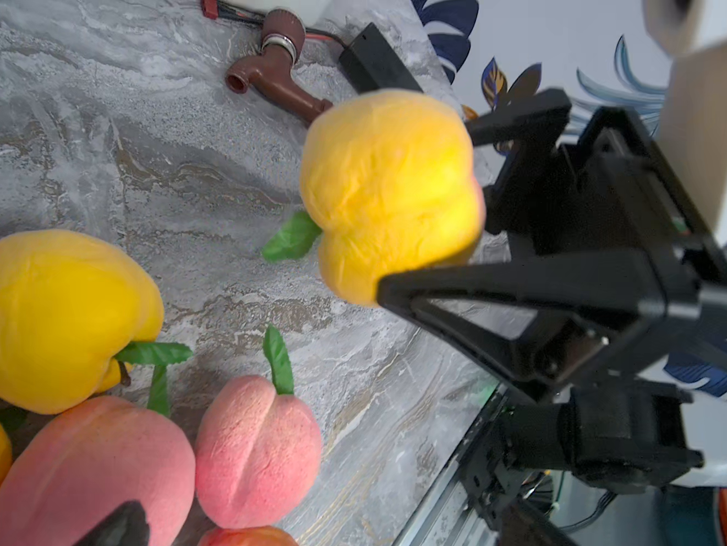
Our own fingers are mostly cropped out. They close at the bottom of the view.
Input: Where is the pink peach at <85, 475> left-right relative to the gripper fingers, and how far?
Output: Left by 9.6 centimetres
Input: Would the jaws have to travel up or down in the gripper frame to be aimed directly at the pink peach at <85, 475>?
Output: Down
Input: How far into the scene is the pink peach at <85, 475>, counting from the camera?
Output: 14.8 centimetres
